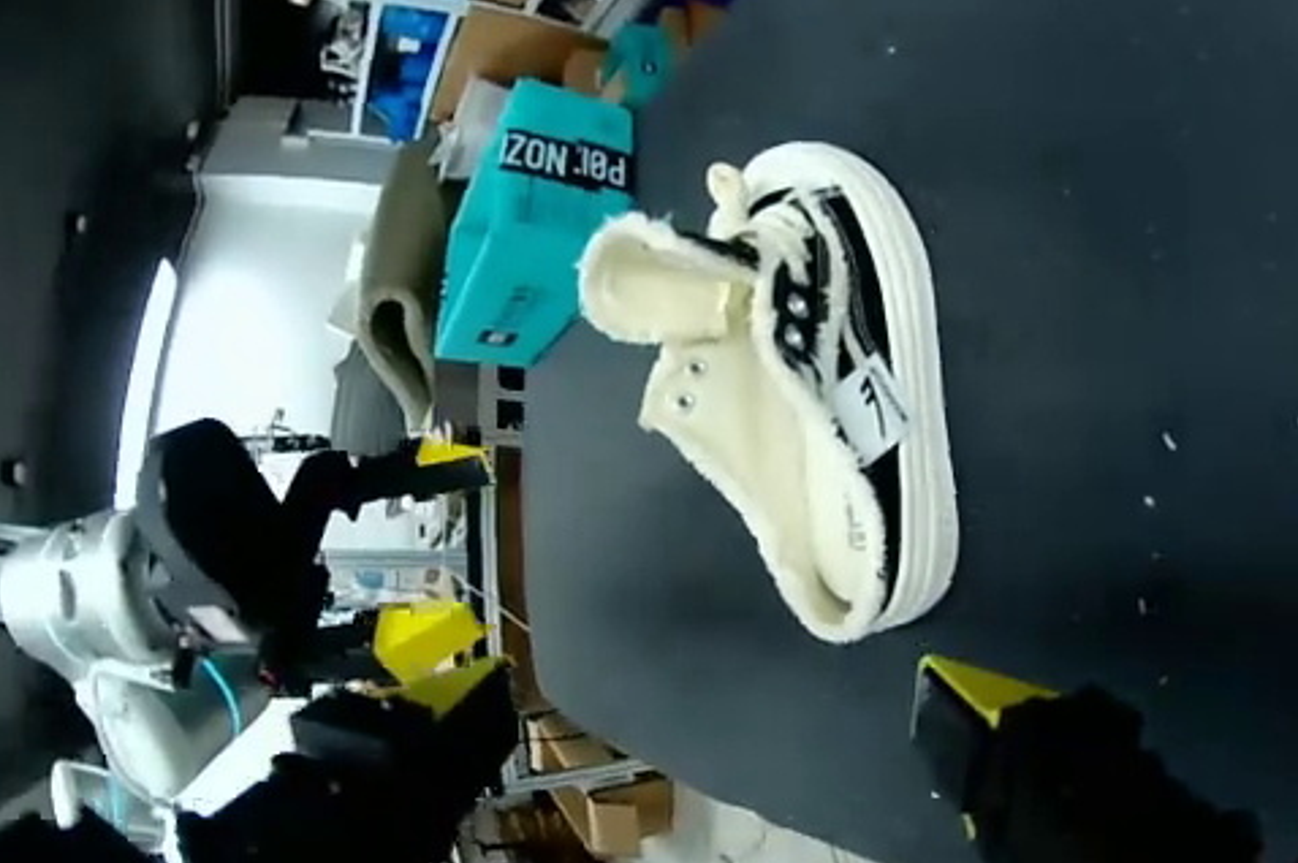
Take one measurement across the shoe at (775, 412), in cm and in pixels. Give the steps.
Actual size ≈ 13.0 cm
Edge pixels: (687, 460), (938, 325)
Size in pixels = √((938 - 687)² + (460 - 325)²) = 285 px
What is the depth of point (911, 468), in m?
0.214
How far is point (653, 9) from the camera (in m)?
1.855
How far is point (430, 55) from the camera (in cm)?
229.8
